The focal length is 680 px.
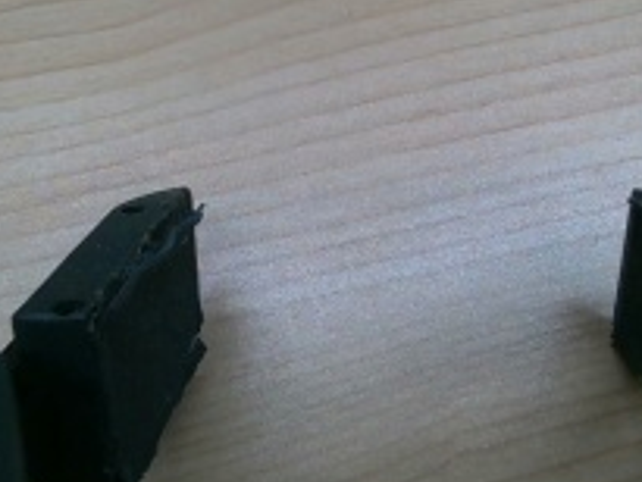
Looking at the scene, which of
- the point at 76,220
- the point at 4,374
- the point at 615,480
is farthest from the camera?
the point at 76,220

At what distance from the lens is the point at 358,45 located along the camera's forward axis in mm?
134

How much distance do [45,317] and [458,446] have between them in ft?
0.208

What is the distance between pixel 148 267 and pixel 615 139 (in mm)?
90

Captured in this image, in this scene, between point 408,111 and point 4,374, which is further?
point 408,111

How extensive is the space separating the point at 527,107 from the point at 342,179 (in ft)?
0.126

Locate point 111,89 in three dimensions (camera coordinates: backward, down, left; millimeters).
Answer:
(-132, -30, 41)

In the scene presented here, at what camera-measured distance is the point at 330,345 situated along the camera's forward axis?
10.9 cm

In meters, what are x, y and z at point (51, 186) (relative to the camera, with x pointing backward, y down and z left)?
(-0.123, -0.010, 0.048)

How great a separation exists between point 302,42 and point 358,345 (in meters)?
0.063

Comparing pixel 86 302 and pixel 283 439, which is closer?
pixel 86 302

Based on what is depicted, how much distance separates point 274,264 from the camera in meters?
0.115

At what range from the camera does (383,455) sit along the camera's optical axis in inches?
3.99

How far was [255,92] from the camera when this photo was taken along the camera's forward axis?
0.130m

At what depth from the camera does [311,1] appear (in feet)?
0.460

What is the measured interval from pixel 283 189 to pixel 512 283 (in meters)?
0.042

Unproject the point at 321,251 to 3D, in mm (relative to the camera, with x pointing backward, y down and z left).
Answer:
(-116, 2, 0)

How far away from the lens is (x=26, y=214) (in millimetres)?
121

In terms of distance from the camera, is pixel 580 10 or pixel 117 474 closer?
pixel 117 474

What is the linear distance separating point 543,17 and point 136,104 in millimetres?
84

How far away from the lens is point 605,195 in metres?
0.118

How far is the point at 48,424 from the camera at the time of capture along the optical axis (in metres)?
0.068

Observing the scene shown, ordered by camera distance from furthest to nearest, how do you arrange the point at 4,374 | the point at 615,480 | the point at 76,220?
the point at 76,220
the point at 615,480
the point at 4,374
